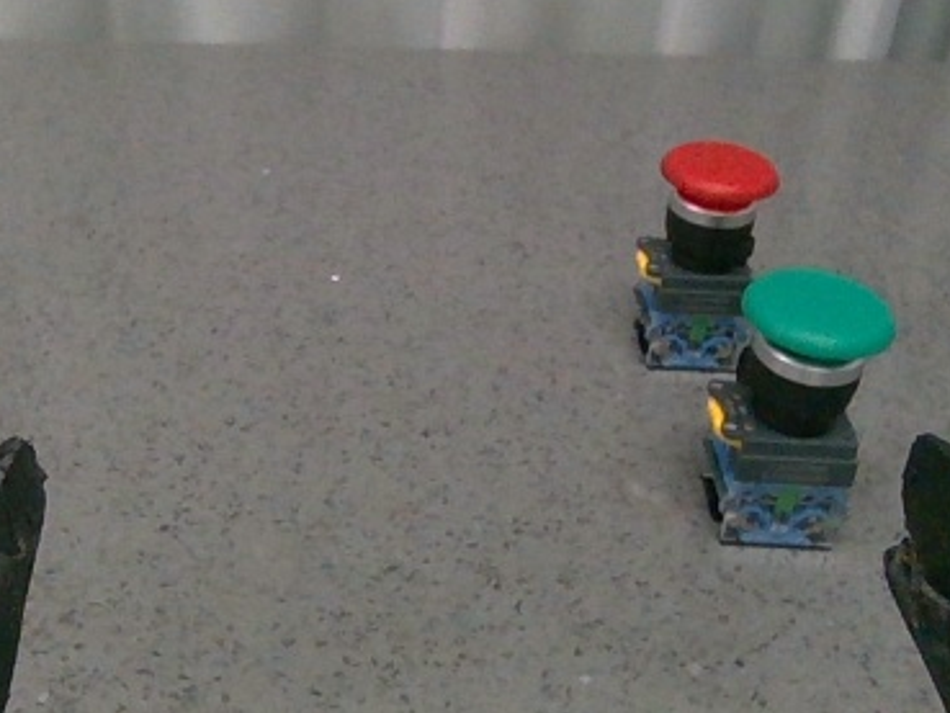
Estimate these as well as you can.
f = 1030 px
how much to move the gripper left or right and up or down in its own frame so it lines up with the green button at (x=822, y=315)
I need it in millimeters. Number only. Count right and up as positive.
(107, -75)
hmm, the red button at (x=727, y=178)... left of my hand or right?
right
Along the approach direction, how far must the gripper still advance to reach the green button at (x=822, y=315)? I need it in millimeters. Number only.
135
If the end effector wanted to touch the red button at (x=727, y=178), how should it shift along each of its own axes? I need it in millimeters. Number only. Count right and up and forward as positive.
(111, -82, 224)
